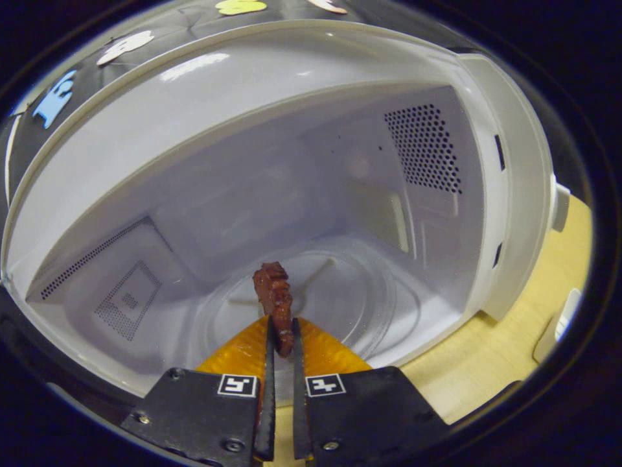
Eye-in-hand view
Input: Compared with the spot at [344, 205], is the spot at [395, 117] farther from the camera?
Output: no
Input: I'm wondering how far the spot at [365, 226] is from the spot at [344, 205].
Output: roughly 4.8 centimetres
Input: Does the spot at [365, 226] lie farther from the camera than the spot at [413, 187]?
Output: yes
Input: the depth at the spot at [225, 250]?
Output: roughly 30.2 centimetres
